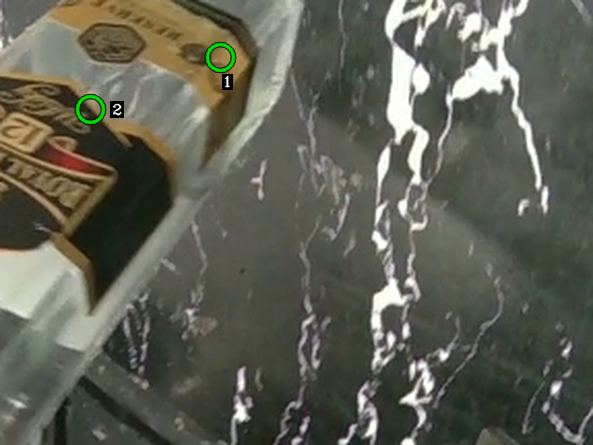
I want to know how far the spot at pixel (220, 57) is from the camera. 28.5 cm
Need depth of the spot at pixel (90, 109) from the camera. 25.6 cm
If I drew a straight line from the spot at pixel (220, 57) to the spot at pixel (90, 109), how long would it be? 4.9 cm
